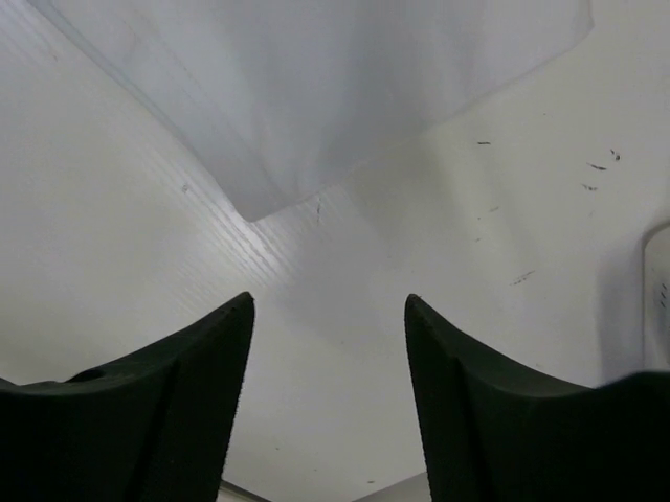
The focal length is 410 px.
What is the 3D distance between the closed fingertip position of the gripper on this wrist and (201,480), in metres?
0.071

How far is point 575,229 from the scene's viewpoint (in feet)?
0.894

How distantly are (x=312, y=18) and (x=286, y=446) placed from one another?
0.358m

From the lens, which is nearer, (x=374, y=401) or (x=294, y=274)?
(x=294, y=274)

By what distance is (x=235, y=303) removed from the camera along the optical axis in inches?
5.01

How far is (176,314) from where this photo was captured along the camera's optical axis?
26.4cm

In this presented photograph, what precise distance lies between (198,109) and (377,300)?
16.6 cm

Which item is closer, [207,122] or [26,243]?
[207,122]

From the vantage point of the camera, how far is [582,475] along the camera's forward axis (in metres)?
0.042

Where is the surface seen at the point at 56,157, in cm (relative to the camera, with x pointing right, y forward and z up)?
(-13.7, 19.2, 4.3)

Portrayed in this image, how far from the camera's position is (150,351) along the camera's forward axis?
0.295 ft

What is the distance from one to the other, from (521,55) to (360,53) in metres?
0.080

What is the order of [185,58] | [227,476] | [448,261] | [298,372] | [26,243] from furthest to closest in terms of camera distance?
[227,476] → [298,372] → [448,261] → [26,243] → [185,58]

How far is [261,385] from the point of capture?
323 millimetres

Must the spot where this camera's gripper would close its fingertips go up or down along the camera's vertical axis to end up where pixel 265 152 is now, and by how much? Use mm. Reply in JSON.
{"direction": "up", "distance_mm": 67}

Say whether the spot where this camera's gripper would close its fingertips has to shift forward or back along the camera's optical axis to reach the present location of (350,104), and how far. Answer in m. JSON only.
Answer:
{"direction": "forward", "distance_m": 0.050}

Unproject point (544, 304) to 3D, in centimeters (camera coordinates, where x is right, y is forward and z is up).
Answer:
(15.5, 31.7, -4.4)

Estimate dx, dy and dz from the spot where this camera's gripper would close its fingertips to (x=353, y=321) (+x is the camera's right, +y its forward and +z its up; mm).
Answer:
(12, 145, -34)

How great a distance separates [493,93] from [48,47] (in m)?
0.200

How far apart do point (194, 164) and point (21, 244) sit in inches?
4.16

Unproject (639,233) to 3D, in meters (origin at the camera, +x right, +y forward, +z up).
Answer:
(0.206, 0.285, 0.010)

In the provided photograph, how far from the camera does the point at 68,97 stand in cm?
17.8

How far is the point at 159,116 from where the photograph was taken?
7.43 inches

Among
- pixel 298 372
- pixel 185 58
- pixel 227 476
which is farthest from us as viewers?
pixel 227 476

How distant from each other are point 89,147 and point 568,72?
23.8 cm

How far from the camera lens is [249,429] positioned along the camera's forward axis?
35.9 centimetres

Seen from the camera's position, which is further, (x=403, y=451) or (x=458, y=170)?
(x=403, y=451)
